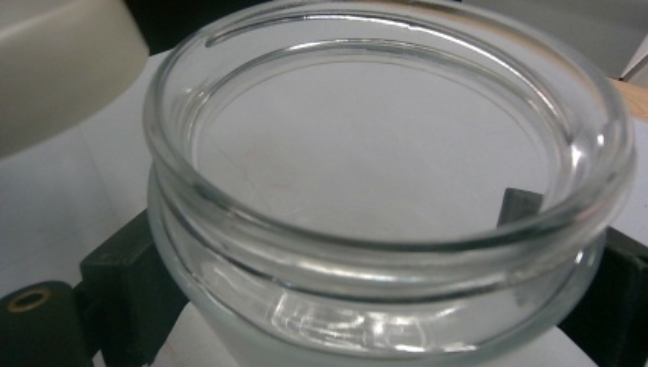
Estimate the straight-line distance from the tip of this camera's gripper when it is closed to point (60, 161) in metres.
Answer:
0.309

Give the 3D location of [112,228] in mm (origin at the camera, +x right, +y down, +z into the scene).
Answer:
(-154, 33, 241)

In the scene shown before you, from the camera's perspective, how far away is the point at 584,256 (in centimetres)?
7.1

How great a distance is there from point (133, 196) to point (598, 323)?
0.285 metres

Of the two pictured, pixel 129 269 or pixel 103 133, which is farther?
pixel 103 133

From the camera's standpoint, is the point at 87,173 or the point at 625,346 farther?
the point at 87,173

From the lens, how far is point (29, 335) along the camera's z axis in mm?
52

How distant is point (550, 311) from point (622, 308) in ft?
0.040

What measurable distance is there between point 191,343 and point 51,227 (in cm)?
15.5

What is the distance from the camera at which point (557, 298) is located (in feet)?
0.230

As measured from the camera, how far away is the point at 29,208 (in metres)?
0.260

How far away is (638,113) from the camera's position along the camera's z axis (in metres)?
0.313

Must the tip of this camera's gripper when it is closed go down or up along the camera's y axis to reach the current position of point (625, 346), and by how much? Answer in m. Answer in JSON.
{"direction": "down", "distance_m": 0.026}

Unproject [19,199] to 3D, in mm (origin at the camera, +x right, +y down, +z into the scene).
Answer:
(-247, 13, 267)

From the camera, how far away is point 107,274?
0.060 m

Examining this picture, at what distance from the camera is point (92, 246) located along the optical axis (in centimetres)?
23.1

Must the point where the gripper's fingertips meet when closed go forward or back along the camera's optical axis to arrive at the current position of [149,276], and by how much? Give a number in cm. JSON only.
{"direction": "back", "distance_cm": 4.6}

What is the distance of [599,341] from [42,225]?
0.323 metres

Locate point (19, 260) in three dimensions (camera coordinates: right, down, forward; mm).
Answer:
(-209, 53, 227)

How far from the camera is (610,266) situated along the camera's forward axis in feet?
0.222

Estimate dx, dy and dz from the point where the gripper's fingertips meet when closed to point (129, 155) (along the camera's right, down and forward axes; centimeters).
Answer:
(-18.4, -3.2, 18.6)

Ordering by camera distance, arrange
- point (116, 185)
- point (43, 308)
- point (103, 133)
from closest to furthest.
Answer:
point (43, 308) < point (116, 185) < point (103, 133)

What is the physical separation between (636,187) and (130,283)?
1.039 ft

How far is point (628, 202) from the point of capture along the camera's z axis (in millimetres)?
227

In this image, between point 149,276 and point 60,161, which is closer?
point 149,276

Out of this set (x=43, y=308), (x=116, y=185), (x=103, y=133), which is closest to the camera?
(x=43, y=308)

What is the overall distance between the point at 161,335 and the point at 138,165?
25.4 cm
